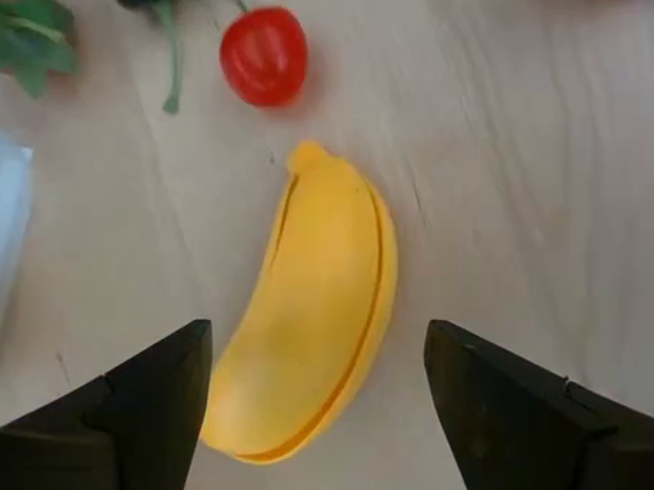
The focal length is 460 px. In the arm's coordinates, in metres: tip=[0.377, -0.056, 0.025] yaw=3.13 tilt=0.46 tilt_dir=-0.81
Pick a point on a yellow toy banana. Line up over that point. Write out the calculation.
Yellow toy banana: at (310, 343)
Spot straight below the gripper: (322, 342)
Error right in the picture ≈ -0.002 m
Error up in the picture ≈ 0.000 m
Picture right, in the arm's axes = (cos(yaw), sin(yaw)) = (cos(3.13), sin(3.13)) = (-1.000, 0.012)
Picture up, in the arm's axes = (-sin(yaw), cos(yaw)) = (-0.012, -1.000)
Move = error right × picture right + error up × picture up = -0.002 × (-1.000, 0.012) + 0.000 × (-0.012, -1.000) = (0.002, 0.000) m
Target = tip + move = (0.377, -0.056) + (0.002, 0.000) = (0.379, -0.056) m
Length of the move = √(0.002² + 0.000²) = 0.002 m
Lined up already (within 0.02 m)? 0.002 < 0.02, so yes
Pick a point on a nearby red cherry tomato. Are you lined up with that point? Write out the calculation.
Nearby red cherry tomato: at (263, 53)
Spot straight below the gripper: (322, 342)
Error right in the picture ≈ -0.016 m
Error up in the picture ≈ 0.072 m
Picture right, in the arm's axes = (cos(yaw), sin(yaw)) = (cos(3.13), sin(3.13)) = (-1.000, 0.012)
Picture up, in the arm's axes = (-sin(yaw), cos(yaw)) = (-0.012, -1.000)
Move = error right × picture right + error up × picture up = -0.016 × (-1.000, 0.012) + 0.072 × (-0.012, -1.000) = (0.015, -0.072) m
Target = tip + move = (0.377, -0.056) + (0.015, -0.072) = (0.392, -0.128) m
Length of the move = √(0.015² + (-0.072)²) = 0.074 m
Lined up (within 0.02 m)? 0.074 ≥ 0.02, so no
